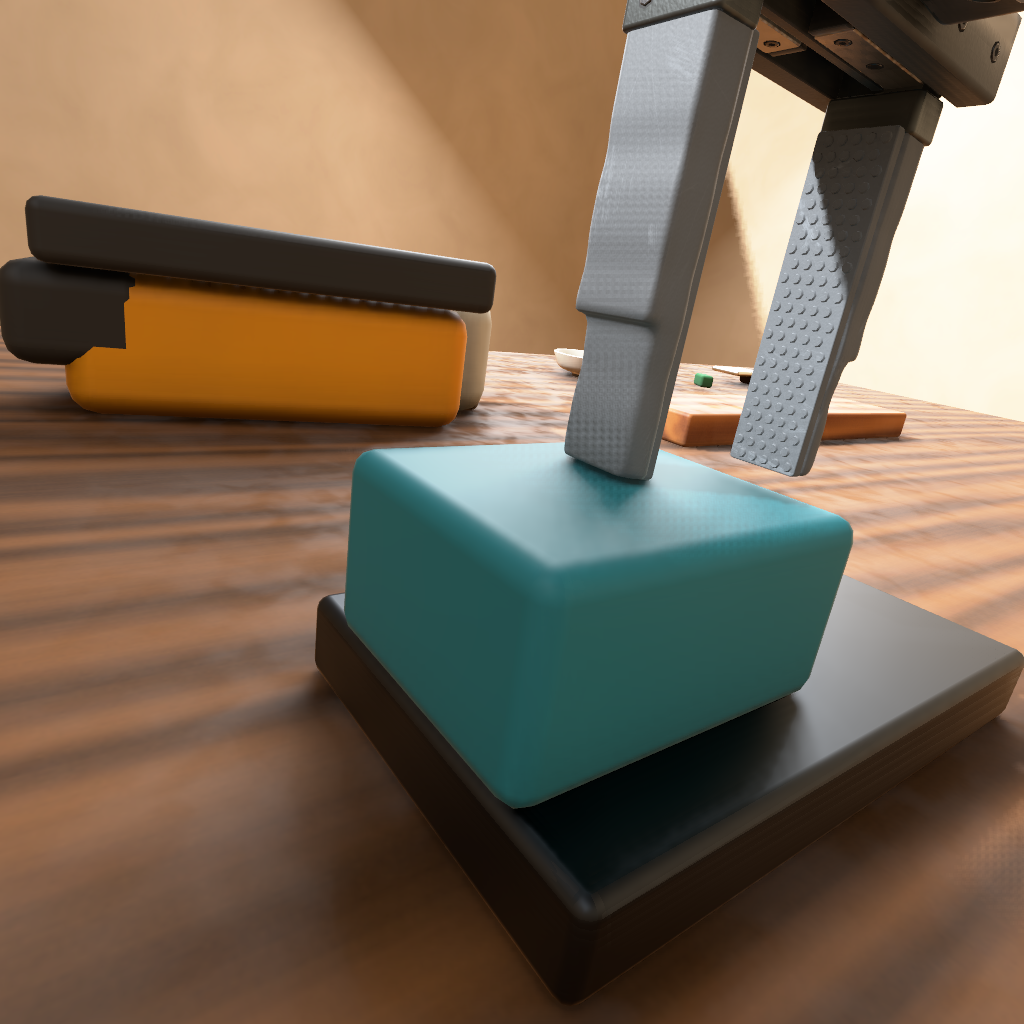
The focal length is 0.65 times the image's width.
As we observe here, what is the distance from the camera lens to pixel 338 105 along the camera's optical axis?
9.578 feet

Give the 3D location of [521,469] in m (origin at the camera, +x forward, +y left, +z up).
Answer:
(0.164, -0.002, 0.010)

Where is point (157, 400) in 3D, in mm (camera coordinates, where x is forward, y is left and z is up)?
(432, 225, 71)

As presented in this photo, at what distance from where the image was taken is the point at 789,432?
208mm

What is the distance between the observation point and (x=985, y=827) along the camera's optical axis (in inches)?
7.00

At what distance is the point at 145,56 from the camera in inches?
97.97

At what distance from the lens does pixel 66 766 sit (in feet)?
0.51

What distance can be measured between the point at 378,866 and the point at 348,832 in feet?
0.04

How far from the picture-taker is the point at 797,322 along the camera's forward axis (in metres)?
0.20

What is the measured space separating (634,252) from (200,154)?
3.14 metres

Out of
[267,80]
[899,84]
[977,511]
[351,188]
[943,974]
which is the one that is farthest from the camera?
[351,188]

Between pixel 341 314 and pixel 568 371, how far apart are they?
0.57m

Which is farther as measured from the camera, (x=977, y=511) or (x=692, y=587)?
(x=977, y=511)

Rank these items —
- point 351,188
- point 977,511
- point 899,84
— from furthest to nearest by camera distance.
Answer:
point 351,188 → point 977,511 → point 899,84

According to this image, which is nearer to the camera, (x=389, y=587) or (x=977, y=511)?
(x=389, y=587)

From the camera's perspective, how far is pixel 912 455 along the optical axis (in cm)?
71.0

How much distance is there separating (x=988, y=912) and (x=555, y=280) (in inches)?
157.57

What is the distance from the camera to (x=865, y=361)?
2988 mm

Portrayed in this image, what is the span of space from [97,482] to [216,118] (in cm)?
297.9

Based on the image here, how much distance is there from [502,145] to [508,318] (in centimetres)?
85.2

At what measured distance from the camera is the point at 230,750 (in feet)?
0.55

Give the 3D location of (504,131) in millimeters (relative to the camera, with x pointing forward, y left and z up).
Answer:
(3401, 38, 1907)

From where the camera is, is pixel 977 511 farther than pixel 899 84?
Yes
